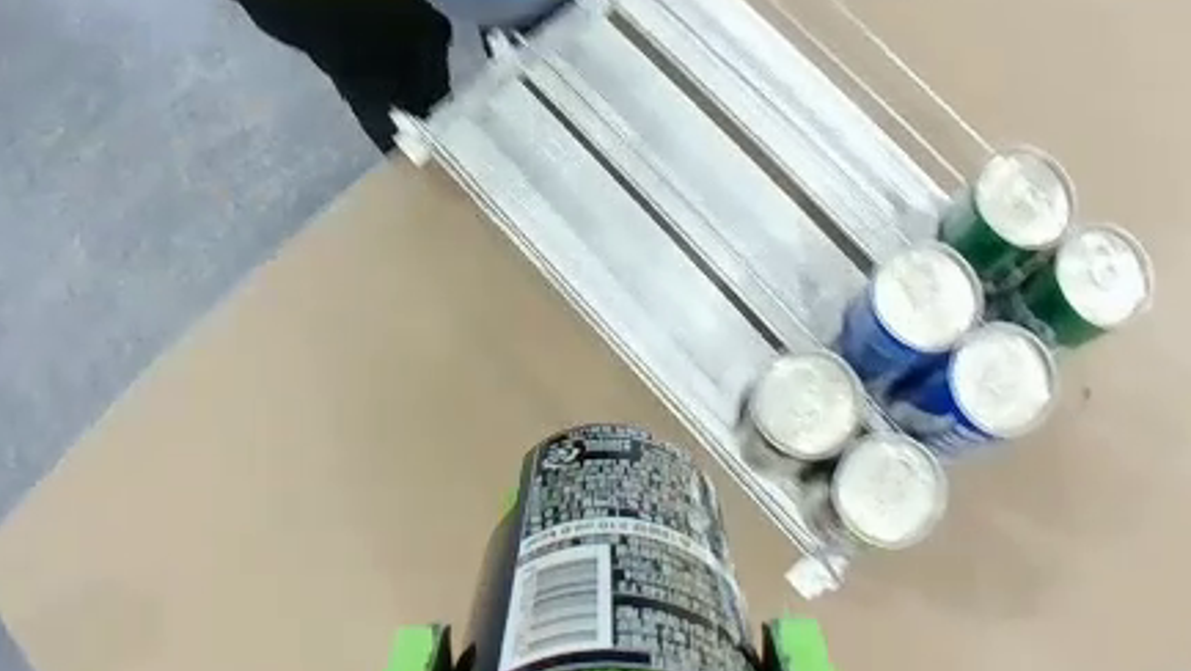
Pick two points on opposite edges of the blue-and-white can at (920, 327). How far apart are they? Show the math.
Real size ≈ 4.8 cm
Edge pixels: (870, 281), (947, 352)
Apparent size = √((947 - 870)² + (352 - 281)²) = 105 px
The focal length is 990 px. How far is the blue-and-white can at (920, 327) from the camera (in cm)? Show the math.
Distance from the camera = focal length × real size / apparent size = 990 × 4.8 / 105 = 45.3 cm
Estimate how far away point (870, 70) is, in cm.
60.9
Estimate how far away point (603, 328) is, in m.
0.583
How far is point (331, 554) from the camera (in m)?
0.570
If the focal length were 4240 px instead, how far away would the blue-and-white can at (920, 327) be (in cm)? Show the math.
Distance from the camera = focal length × real size / apparent size = 4240 × 4.8 / 105 = 193.8 cm
